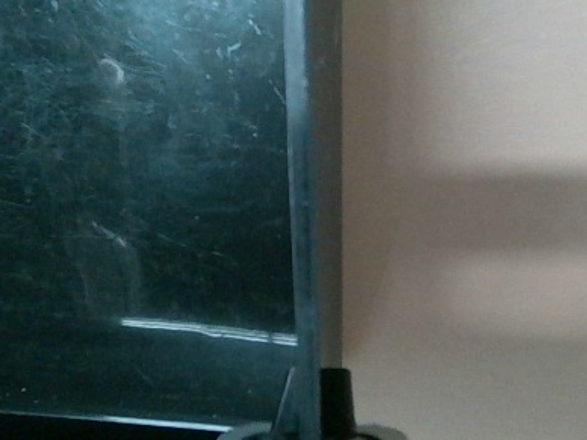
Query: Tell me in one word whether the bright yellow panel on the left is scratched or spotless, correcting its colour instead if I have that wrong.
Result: Teal
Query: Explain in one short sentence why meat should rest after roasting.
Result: Resting lets the juices settle back through the meat so it stays moist when sliced.
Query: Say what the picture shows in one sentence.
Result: The picture shows a close-up of a dark, shiny, scratched panel with a grey edge next to a plain pale surface, with dark gripper parts at the bottom.
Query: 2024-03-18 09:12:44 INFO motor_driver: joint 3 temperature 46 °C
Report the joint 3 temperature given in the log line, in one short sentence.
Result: The joint 3 temperature is 46 °C.
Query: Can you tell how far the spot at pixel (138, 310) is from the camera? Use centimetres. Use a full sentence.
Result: The distance between the lens and the spot at pixel (138, 310) is 23.4 cm.
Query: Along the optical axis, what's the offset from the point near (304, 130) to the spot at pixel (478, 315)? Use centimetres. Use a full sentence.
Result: The depth of the spot at pixel (478, 315) exceeds that of the point near (304, 130) by 11.3 cm.
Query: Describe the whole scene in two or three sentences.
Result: A dark, glossy, scratched surface with a teal tint fills the left side of the view, bordered by a grey vertical edge. To the right is a plain, pale beige-pink surface with a soft, blurry shadow across it. Dark gripper parts poke in at the bottom.
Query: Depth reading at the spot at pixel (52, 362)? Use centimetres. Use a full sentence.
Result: Looking through the camera, the spot at pixel (52, 362) is about 24.2 cm away.
